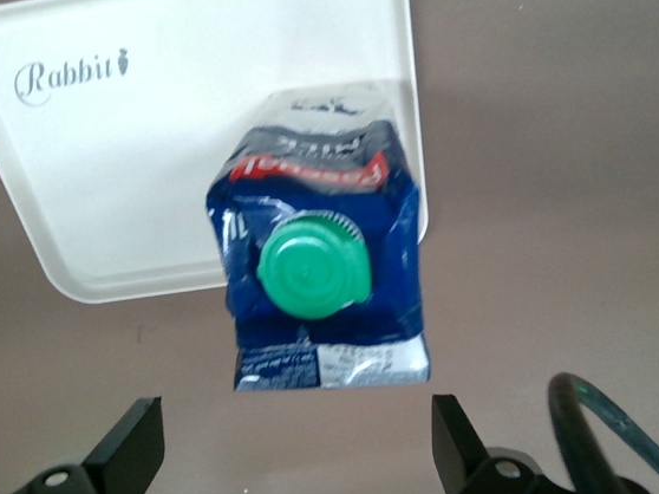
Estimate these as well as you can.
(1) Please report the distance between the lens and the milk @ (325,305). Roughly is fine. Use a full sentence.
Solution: Measured from the camera, the milk @ (325,305) is 6 in away.
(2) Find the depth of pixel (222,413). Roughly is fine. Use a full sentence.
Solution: Looking through the camera, pixel (222,413) is about 17 in away.
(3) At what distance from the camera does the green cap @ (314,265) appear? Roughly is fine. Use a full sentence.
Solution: The depth at the green cap @ (314,265) is 5 in.
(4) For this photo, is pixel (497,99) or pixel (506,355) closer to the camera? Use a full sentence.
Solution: For pixel (497,99) versus pixel (506,355), closer to the camera is pixel (497,99).
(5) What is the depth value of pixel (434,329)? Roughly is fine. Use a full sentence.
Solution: Pixel (434,329) appears at a camera distance of 16 in.
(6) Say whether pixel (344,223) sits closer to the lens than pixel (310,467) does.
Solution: yes
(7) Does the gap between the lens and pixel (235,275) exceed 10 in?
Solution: no
